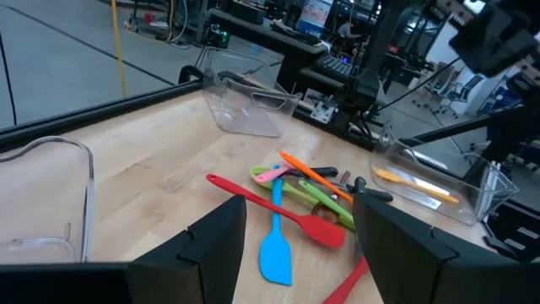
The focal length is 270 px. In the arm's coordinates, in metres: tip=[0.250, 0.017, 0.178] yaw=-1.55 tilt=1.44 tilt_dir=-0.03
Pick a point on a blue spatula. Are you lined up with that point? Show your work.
Blue spatula: pixel (274, 254)
Going straight down, the gripper lands: below the picture
Offset right in the picture ≈ 0.058 m
Offset up in the picture ≈ 0.144 m
Picture right, in the arm's axes = (cos(yaw), sin(yaw)) = (cos(-1.55), sin(-1.55)) = (0.021, -1.000)
Picture up, in the arm's axes = (-sin(yaw), cos(yaw)) = (1.000, 0.021)
Move = offset right * picture right + offset up * picture up = 0.058 * (0.021, -1.000) + 0.144 * (1.000, 0.021) = (0.145, -0.055) m
Target = tip + move = (0.250, 0.017) + (0.145, -0.055) = (0.395, -0.038) m
Length of the move = sqrt(0.145^2 + (-0.055)^2) = 0.155 m
Lined up (within 0.02 m)? 0.155 >= 0.02, so no
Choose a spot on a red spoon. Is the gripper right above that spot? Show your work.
Red spoon: pixel (325, 232)
Going straight down, the gripper lands: below the picture
Offset right in the picture ≈ 0.124 m
Offset up in the picture ≈ 0.186 m
Picture right, in the arm's axes = (cos(yaw), sin(yaw)) = (cos(-1.55), sin(-1.55)) = (0.021, -1.000)
Picture up, in the arm's axes = (-sin(yaw), cos(yaw)) = (1.000, 0.021)
Move = offset right * picture right + offset up * picture up = 0.124 * (0.021, -1.000) + 0.186 * (1.000, 0.021) = (0.189, -0.120) m
Target = tip + move = (0.250, 0.017) + (0.189, -0.120) = (0.439, -0.103) m
Length of the move = sqrt(0.189^2 + (-0.120)^2) = 0.224 m
Lined up (within 0.02 m)? 0.224 >= 0.02, so no
